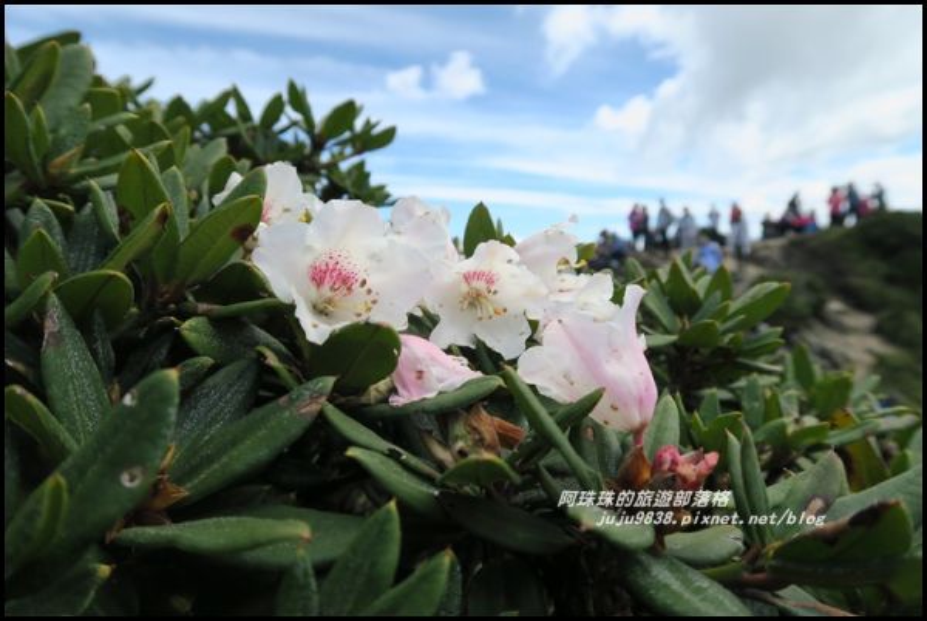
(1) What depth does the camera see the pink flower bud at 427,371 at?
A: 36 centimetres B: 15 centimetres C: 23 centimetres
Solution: A: 36 centimetres
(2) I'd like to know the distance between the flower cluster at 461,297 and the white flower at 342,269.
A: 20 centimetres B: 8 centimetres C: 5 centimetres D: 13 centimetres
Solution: C: 5 centimetres
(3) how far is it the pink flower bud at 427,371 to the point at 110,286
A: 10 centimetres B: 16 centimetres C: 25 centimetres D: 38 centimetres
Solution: A: 10 centimetres
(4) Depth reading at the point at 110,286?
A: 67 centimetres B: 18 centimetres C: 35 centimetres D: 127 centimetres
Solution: C: 35 centimetres
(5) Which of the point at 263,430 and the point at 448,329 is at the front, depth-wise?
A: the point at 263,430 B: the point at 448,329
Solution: A: the point at 263,430
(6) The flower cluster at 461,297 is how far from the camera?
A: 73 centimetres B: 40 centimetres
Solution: B: 40 centimetres
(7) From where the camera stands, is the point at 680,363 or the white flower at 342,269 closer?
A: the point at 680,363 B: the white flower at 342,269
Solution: B: the white flower at 342,269
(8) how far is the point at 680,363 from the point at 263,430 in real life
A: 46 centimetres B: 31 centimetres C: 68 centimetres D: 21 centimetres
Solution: B: 31 centimetres
